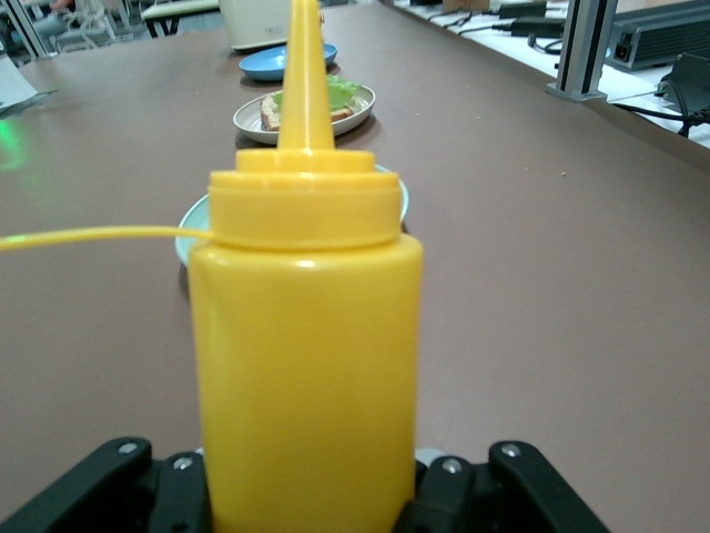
Say the depth of the spot at <646, 233>. [inches] Return JSON.

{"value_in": 12.9}

distance from camera to the spot at <645, 354>, in inches? Return JSON.

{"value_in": 9.5}

Depth of the spot at <498, 249> from the viewer, in inches? Return JSON.

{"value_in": 13.1}

How far is it from the spot at <454, 122> over to the spot at <498, 249>, in inches? Return JSON.

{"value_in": 10.7}

Estimate how far from the lens the spot at <306, 338> is. [inches] Return JSON.

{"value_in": 3.1}

how far is it the spot at <306, 338> to the spot at <645, 354>
[inches] Return JSON.

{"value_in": 9.5}

Estimate the camera's range to the spot at <454, 122>. [inches] Return JSON.

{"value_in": 21.5}

Depth reading at the spot at <483, 40>, in inches? Return JSON.

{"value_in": 34.9}

